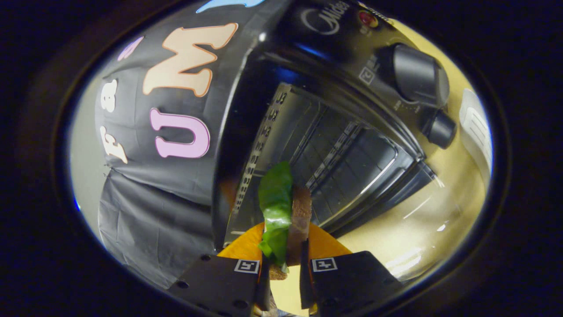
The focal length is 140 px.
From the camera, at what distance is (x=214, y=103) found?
435 millimetres

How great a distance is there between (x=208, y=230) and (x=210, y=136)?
56.8 centimetres

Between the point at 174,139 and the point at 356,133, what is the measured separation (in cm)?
67.9

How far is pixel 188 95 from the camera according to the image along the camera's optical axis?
374 mm

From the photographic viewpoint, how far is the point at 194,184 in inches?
27.20

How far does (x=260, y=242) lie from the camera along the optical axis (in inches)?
3.51

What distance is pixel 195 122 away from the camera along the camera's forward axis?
1.555 feet

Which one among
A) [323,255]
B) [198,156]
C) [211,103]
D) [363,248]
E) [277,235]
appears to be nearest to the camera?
[323,255]

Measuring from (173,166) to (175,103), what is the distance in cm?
39.6

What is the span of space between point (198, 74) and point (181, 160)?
48.7 cm

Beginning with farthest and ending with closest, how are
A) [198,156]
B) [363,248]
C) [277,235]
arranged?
[198,156]
[363,248]
[277,235]

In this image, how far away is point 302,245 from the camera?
0.086m

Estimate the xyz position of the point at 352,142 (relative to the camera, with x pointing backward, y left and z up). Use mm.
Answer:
(-186, -95, 35)

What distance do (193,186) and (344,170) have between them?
793 millimetres

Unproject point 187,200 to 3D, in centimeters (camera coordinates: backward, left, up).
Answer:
(-69.4, 58.5, -24.5)

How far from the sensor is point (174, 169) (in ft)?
1.999

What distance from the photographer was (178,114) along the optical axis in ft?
1.363

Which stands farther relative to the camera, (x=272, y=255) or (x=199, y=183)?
(x=199, y=183)

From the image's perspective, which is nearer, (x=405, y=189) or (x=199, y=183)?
(x=405, y=189)

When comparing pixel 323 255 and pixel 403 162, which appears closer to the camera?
pixel 323 255

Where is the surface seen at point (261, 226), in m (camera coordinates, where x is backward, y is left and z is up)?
(-0.116, 0.021, -0.064)

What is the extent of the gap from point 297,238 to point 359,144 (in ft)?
0.516

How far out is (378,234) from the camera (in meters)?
0.144
